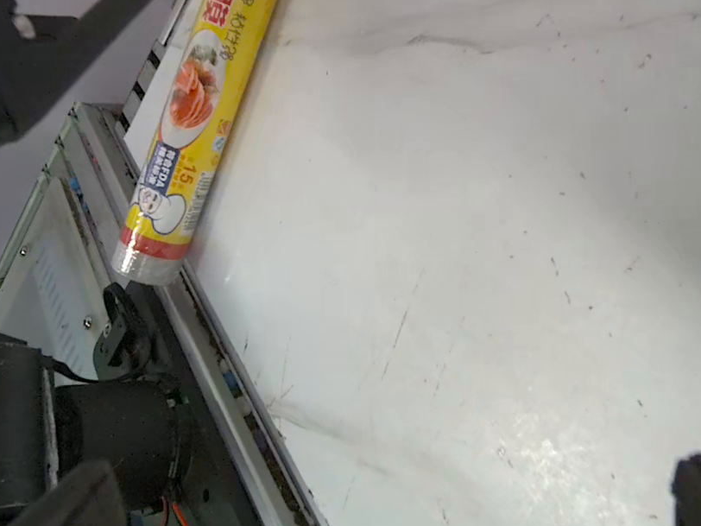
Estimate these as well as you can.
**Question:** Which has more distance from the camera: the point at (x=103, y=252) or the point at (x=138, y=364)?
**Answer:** the point at (x=103, y=252)

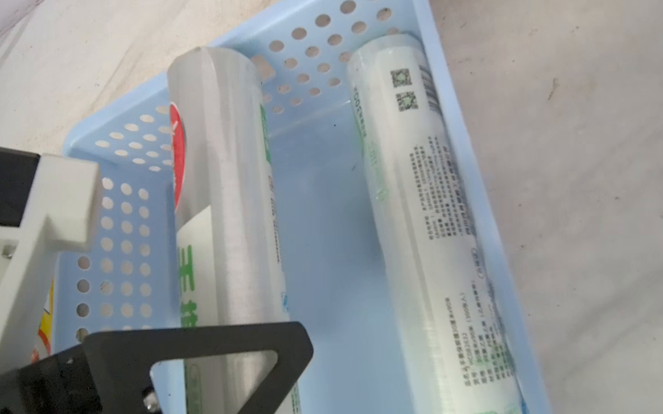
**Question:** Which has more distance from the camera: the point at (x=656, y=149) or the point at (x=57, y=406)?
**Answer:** the point at (x=656, y=149)

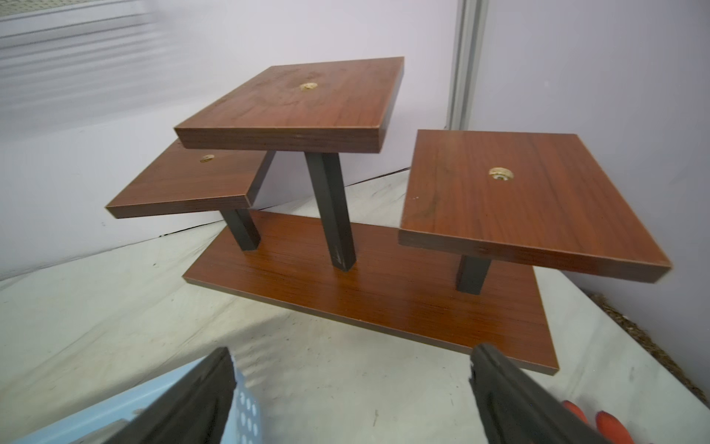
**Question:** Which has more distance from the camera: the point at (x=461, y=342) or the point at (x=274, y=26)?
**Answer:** the point at (x=274, y=26)

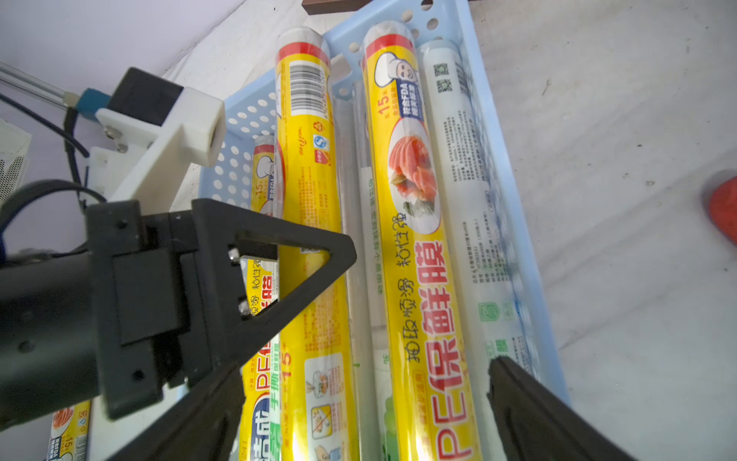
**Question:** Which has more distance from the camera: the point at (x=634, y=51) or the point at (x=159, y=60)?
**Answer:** the point at (x=159, y=60)

